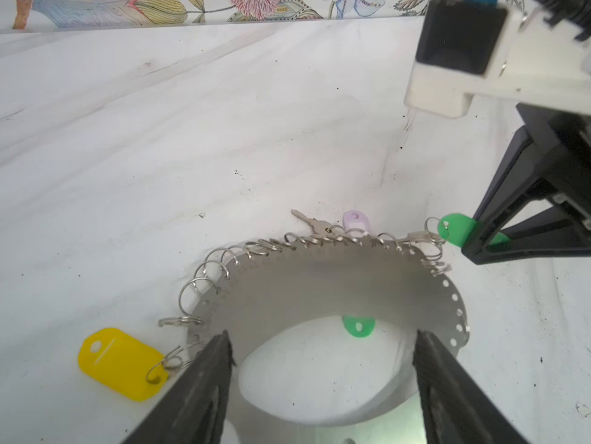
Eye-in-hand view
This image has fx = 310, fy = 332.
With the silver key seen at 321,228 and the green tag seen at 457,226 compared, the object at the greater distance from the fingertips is the silver key.
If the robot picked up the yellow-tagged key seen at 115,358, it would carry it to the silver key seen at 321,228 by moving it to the right in the frame.
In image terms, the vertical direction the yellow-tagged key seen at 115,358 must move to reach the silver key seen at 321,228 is up.
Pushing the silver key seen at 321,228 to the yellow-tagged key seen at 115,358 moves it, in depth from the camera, closer
